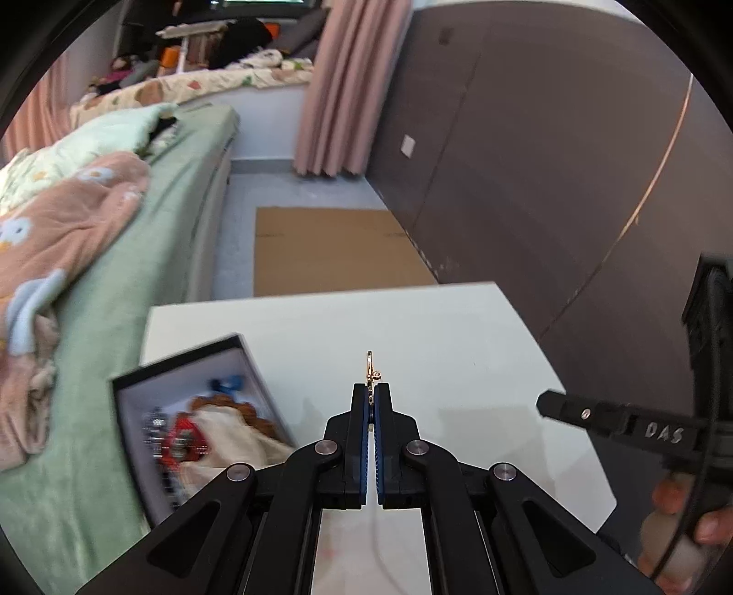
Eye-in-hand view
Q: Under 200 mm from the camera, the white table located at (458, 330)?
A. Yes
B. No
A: B
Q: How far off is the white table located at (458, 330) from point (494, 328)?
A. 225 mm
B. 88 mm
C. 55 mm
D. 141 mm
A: C
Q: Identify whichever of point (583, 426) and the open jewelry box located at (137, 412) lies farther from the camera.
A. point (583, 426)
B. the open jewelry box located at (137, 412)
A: B
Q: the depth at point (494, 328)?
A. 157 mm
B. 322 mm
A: B
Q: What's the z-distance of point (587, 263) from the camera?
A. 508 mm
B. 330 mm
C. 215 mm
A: A
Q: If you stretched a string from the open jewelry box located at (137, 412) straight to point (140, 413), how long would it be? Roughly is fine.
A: 8 mm
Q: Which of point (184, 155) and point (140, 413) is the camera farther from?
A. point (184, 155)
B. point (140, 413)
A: A
